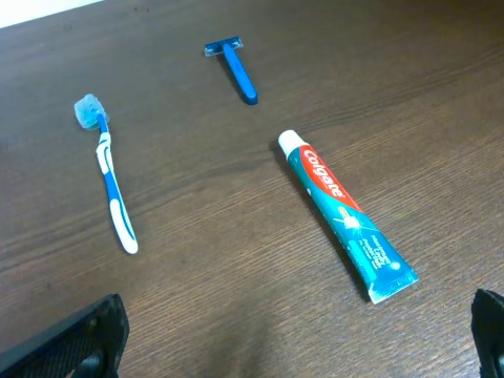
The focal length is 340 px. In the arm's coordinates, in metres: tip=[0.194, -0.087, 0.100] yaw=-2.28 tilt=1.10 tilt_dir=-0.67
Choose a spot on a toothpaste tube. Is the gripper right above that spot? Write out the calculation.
Toothpaste tube: pixel (386, 272)
Spot straight below the gripper: below the picture
Offset right in the picture ≈ 0.053 m
Offset up in the picture ≈ 0.058 m
Picture right, in the arm's axes = (cos(yaw), sin(yaw)) = (cos(-2.28), sin(-2.28)) = (-0.651, -0.759)
Picture up, in the arm's axes = (-sin(yaw), cos(yaw)) = (0.759, -0.651)
Move = offset right · picture right + offset up · picture up = 0.053 · (-0.651, -0.759) + 0.058 · (0.759, -0.651) = (0.010, -0.078) m
Target = tip + move = (0.194, -0.087) + (0.010, -0.078) = (0.204, -0.165) m
Distance to move = √(0.010² + (-0.078)²) = 0.079 m
Lined up (within 0.02 m)? 0.079 ≥ 0.02, so no
